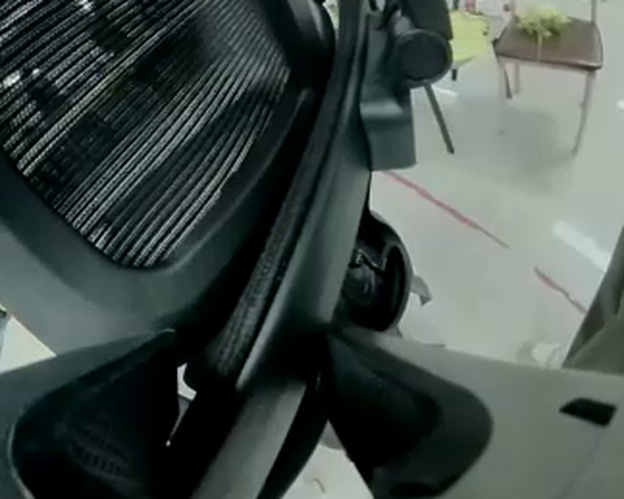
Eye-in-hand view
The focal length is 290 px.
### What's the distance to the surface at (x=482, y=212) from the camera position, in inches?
45.6 in

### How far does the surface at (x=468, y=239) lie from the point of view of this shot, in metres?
1.138 m

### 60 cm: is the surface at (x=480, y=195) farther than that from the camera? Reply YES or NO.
YES

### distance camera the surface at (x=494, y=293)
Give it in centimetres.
101.8 cm

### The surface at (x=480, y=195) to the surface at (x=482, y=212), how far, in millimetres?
83 mm

